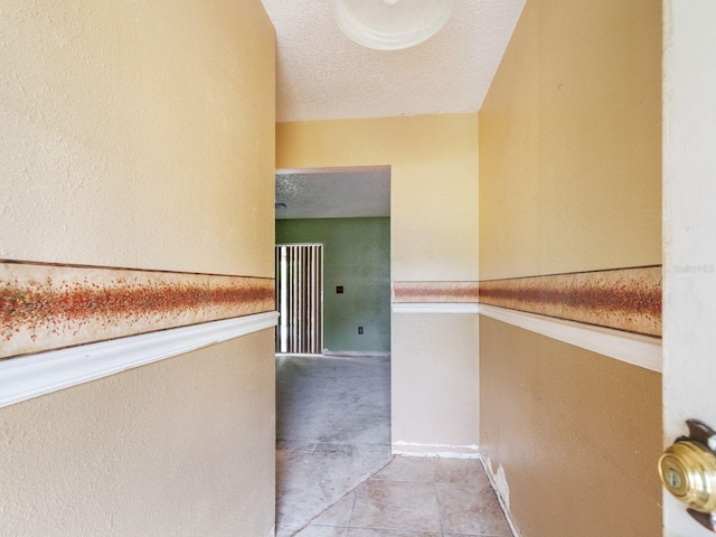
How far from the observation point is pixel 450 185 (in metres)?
2.28

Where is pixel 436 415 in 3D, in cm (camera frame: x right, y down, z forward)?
(56, 104, 228)

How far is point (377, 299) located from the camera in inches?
219

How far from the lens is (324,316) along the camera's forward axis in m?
5.68

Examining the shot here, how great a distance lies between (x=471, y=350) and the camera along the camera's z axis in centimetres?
228

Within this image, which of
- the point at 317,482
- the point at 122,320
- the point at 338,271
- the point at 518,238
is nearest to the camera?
the point at 122,320

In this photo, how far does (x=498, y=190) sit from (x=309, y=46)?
1.25 metres

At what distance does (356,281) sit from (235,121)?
4542 mm

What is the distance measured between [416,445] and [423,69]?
241cm

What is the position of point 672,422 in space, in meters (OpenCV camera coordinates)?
(0.36, 0.18, 0.37)

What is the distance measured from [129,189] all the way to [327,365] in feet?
15.0

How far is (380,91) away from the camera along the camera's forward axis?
201cm

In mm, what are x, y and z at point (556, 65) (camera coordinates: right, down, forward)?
(666, -681, 1086)

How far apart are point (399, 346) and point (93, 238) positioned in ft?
6.55

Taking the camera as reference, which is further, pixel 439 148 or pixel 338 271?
pixel 338 271

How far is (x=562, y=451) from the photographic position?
104cm

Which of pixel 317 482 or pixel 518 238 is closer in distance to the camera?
pixel 518 238

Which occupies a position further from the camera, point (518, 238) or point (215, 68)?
point (518, 238)

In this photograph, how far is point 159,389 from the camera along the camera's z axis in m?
0.77

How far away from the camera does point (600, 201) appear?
84 cm

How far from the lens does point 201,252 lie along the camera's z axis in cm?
96

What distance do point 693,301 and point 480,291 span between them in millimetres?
1938

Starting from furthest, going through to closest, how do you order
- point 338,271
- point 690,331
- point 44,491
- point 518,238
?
point 338,271, point 518,238, point 44,491, point 690,331
